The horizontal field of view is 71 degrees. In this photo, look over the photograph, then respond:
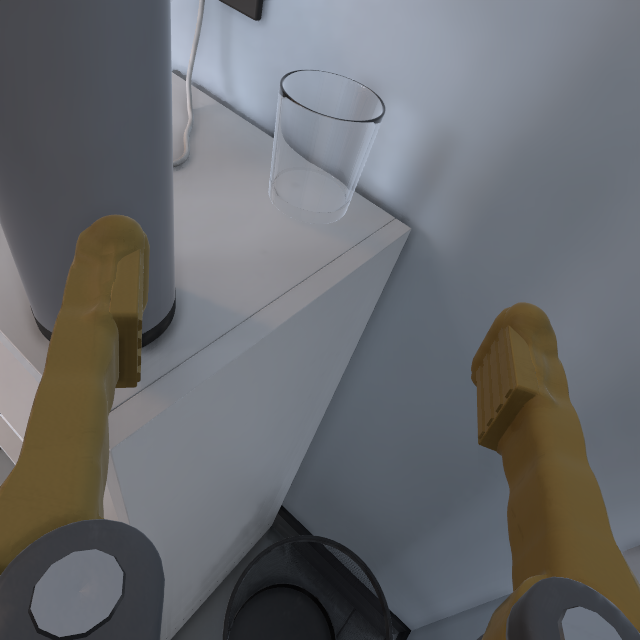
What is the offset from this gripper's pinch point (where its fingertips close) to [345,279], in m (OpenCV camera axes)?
(0.018, -0.025, 0.208)

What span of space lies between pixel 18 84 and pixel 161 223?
0.08m

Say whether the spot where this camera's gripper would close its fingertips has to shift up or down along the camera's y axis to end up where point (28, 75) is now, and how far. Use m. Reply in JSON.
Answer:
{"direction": "up", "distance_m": 0.069}

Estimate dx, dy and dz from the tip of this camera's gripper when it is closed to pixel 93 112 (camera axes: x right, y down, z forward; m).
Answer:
(-0.078, -0.064, 0.016)

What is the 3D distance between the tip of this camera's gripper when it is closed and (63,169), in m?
0.11

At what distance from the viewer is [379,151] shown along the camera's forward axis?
1.321 ft

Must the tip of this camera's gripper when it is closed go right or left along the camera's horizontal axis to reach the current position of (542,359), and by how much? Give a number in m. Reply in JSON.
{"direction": "right", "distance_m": 0.056}

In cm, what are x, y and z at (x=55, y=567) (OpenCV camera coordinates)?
(-3.0, 2.8, 5.1)

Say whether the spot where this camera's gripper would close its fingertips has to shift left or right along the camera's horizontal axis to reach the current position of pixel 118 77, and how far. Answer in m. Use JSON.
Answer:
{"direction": "left", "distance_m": 0.068}

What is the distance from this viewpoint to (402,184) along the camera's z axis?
405 millimetres

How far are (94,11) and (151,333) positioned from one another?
159 millimetres

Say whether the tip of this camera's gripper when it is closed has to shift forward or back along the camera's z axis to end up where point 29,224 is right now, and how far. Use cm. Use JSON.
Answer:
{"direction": "forward", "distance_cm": 4.6}

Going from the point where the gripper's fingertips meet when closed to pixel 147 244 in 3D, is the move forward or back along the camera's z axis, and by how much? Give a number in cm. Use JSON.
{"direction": "back", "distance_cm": 1.7}

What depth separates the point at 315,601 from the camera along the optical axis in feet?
3.10

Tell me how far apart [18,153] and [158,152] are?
4.9cm

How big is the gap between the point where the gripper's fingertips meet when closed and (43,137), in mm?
112

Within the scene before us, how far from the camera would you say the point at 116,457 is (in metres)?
0.23

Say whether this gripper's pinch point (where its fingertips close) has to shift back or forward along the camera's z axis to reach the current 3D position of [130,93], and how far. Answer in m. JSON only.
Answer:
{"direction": "forward", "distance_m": 0.020}

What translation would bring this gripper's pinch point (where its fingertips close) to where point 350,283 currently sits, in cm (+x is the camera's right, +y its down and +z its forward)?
(2.3, -2.3, 22.4)

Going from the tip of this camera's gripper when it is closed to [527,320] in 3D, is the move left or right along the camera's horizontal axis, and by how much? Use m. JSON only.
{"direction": "right", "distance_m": 0.056}
